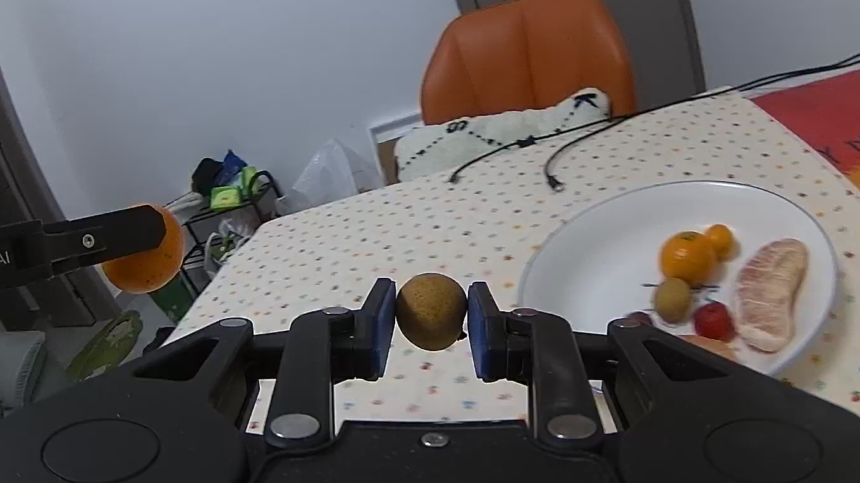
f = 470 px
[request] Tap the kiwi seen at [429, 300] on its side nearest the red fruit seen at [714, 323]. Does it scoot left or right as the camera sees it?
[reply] left
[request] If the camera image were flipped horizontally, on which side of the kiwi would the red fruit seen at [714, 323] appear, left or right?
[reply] left
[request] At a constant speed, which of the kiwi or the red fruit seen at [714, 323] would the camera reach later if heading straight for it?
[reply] the red fruit
